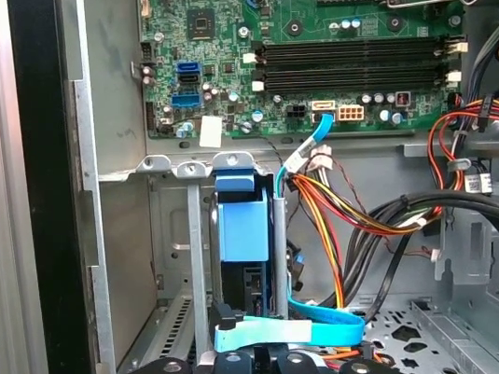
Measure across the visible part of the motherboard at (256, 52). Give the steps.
Physical size ~ 23.9 cm
Endpoints: (142, 52), (462, 52)
Size in pixels = 462 - 142 = 320 px
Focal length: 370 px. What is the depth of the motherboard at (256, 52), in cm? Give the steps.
Depth = focal length * physical size / size in pixels = 370 * 23.9 / 320 = 27.6 cm
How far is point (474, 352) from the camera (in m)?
0.244
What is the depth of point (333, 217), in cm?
31.1
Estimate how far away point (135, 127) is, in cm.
27.9
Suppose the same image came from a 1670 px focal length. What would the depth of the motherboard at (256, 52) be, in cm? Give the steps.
Depth = focal length * physical size / size in pixels = 1670 * 23.9 / 320 = 124.7 cm
